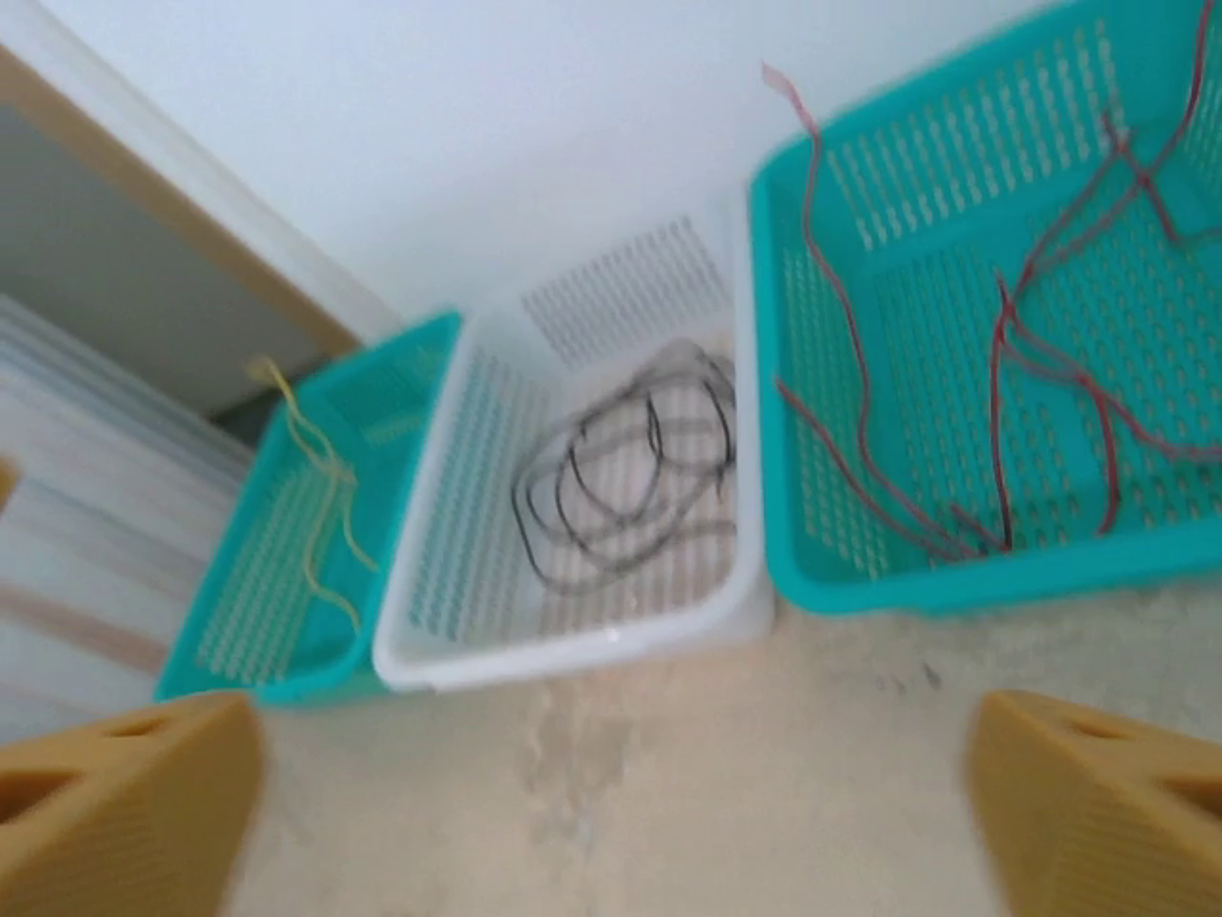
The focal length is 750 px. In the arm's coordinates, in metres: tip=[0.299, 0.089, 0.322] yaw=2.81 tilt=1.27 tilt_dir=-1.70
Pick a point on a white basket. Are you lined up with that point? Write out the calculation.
White basket: pixel (468, 619)
Going straight down, the gripper lands: below the picture
Offset right in the picture ≈ -0.286 m
Offset up in the picture ≈ 0.226 m
Picture right, in the arm's axes = (cos(yaw), sin(yaw)) = (cos(2.81), sin(2.81)) = (-0.946, 0.326)
Picture up, in the arm's axes = (-sin(yaw), cos(yaw)) = (-0.326, -0.946)
Move = offset right * picture right + offset up * picture up = -0.286 * (-0.946, 0.326) + 0.226 * (-0.326, -0.946) = (0.197, -0.307) m
New position = tip + move = (0.299, 0.089) + (0.197, -0.307) = (0.496, -0.218) m
Length of the move = sqrt(0.197^2 + (-0.307)^2) = 0.365 m
Lined up (within 0.02 m)? 0.365 >= 0.02, so no
